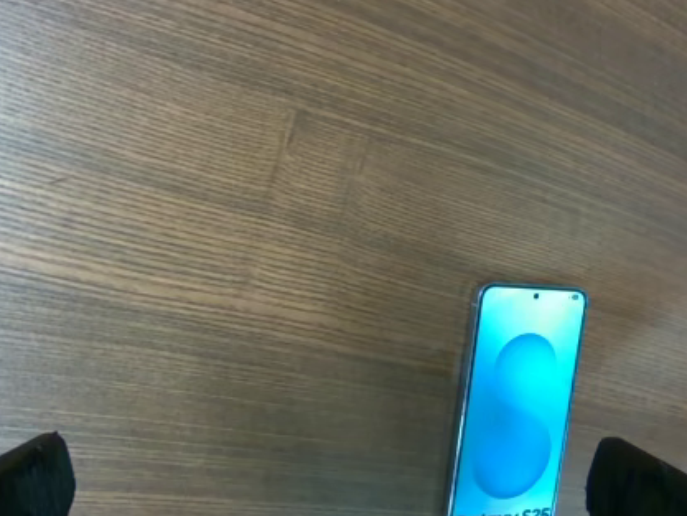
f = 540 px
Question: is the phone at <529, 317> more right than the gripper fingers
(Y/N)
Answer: Y

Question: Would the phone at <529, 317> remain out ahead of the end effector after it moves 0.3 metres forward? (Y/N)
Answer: N

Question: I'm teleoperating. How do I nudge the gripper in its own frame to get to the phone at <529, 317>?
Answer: right: 0.102 metres, down: 0.073 metres, forward: 0.175 metres

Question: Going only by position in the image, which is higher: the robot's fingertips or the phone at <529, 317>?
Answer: the phone at <529, 317>

